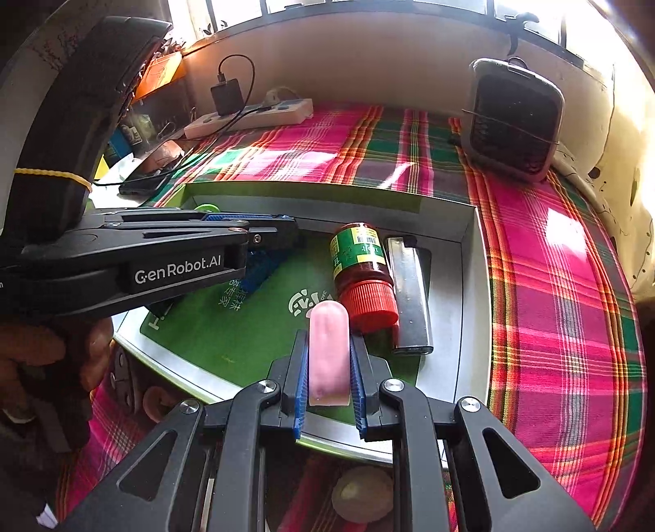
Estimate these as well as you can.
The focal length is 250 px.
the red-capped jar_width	2.8 cm
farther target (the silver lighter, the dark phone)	The dark phone
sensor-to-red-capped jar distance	12.4 cm
